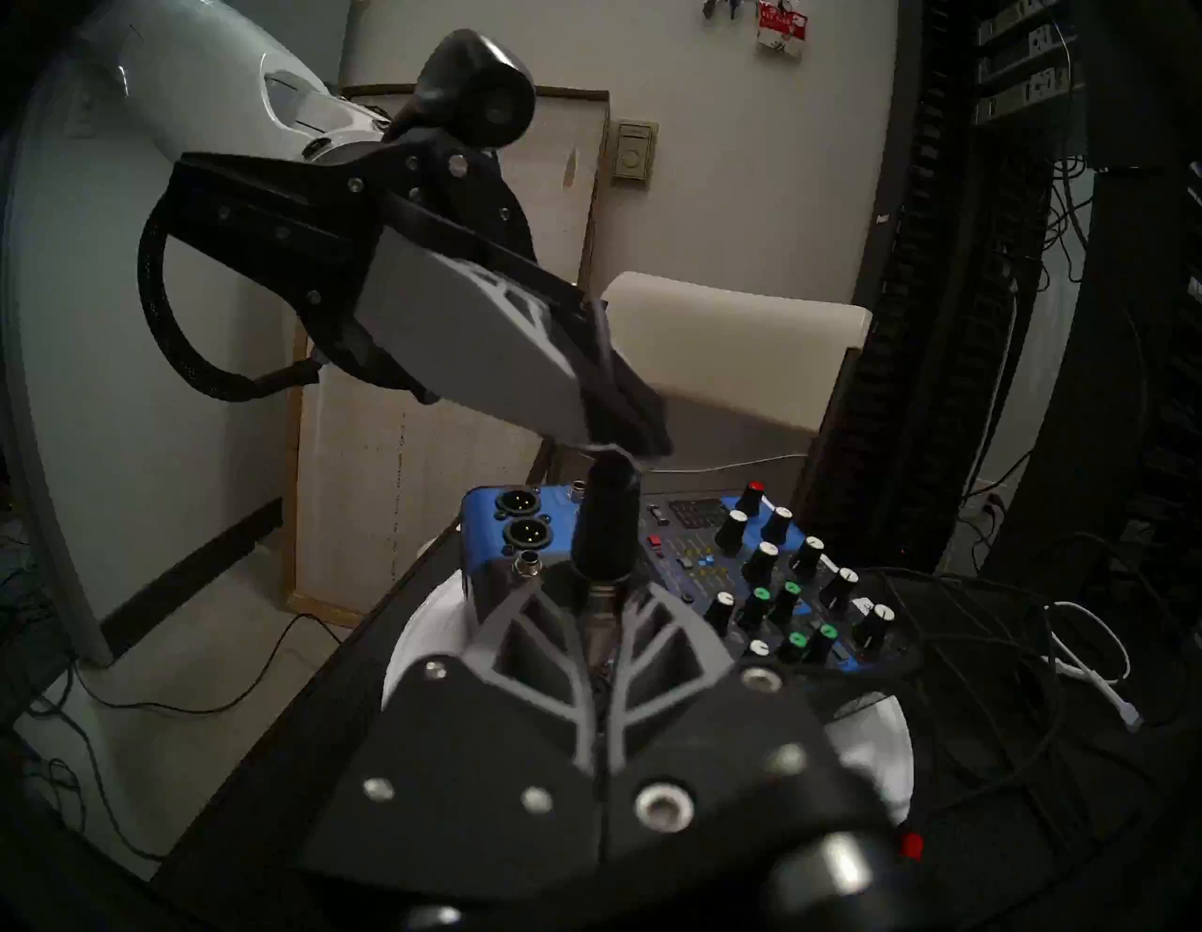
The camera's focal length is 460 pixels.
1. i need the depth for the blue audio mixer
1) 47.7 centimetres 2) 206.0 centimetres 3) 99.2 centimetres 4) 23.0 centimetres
4) 23.0 centimetres
